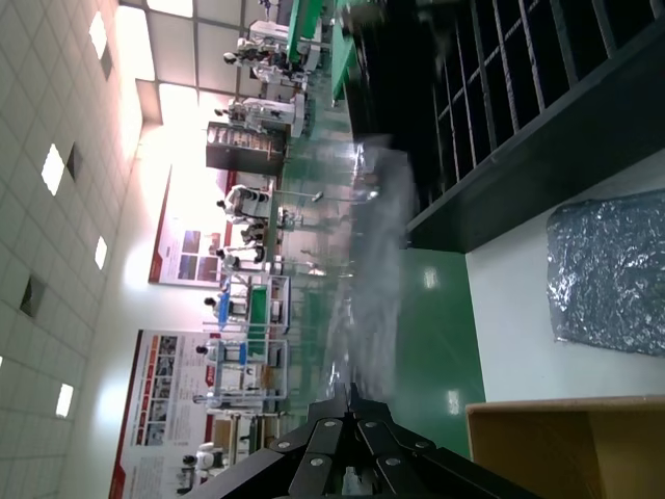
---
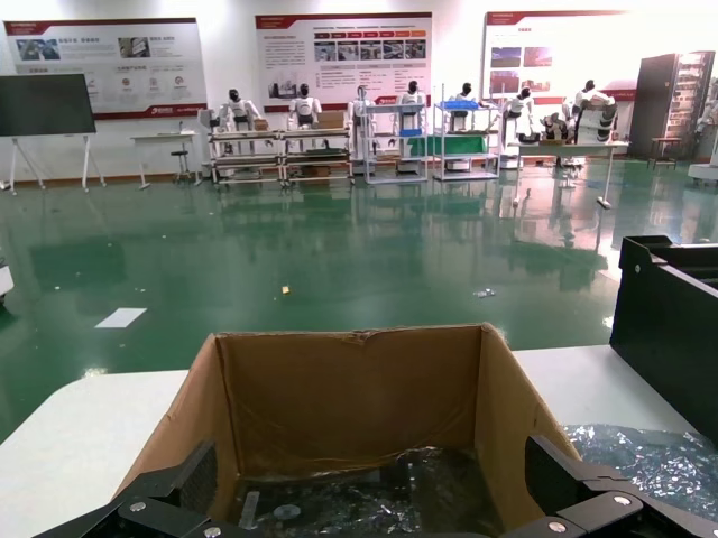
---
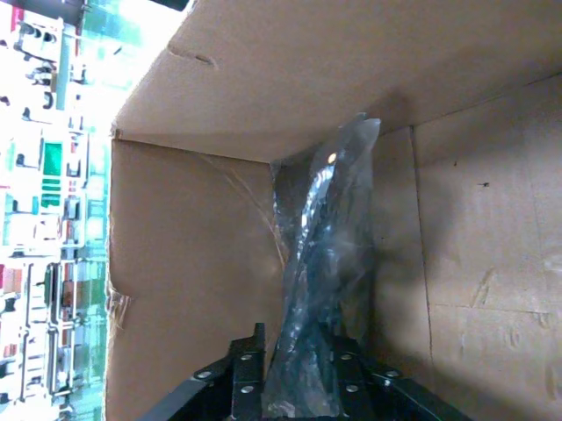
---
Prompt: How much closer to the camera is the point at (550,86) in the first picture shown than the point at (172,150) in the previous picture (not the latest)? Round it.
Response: 6.0 meters

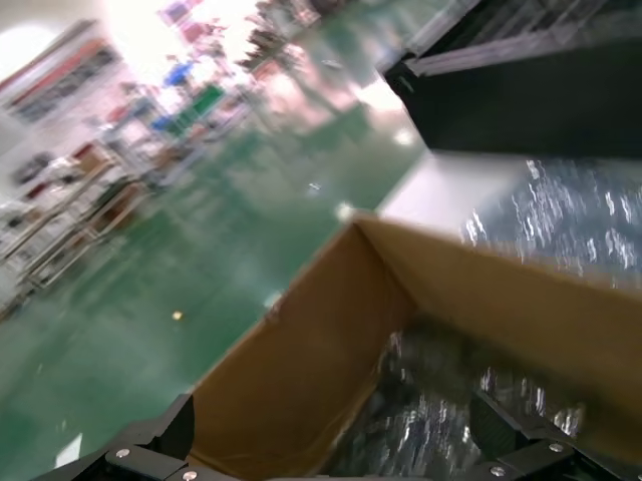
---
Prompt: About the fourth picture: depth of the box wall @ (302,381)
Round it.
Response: ~0.4 meters

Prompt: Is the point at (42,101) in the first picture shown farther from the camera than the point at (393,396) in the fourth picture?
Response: yes

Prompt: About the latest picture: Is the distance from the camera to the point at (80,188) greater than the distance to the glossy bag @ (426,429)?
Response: yes

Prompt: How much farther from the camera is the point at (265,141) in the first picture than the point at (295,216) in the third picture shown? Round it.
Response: 8.0 meters

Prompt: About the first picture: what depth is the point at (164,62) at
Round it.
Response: ~7.9 meters

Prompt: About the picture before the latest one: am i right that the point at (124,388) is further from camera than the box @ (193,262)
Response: no

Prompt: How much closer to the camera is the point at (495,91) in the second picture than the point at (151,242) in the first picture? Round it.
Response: 1.6 meters

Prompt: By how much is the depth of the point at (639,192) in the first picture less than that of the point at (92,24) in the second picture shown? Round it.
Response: 5.5 meters

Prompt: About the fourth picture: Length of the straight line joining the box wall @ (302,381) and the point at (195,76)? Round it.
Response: ~7.1 meters

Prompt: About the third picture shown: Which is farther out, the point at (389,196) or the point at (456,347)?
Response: the point at (389,196)

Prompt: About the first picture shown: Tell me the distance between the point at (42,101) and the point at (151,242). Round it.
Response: ~3.5 meters

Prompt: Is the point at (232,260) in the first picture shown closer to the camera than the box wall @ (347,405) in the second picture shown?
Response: no

